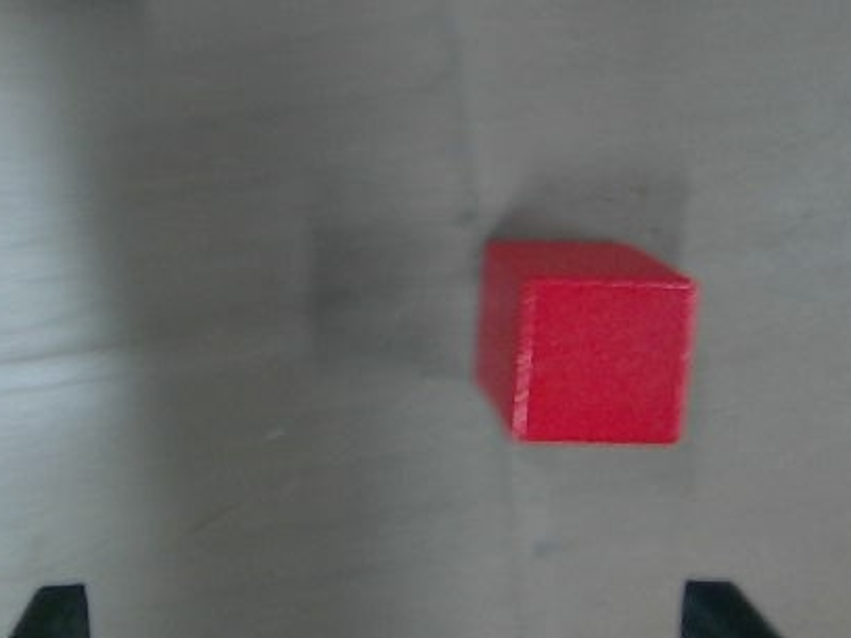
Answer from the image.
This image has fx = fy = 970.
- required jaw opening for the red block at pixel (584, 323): 6 cm
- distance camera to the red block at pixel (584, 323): 28 cm
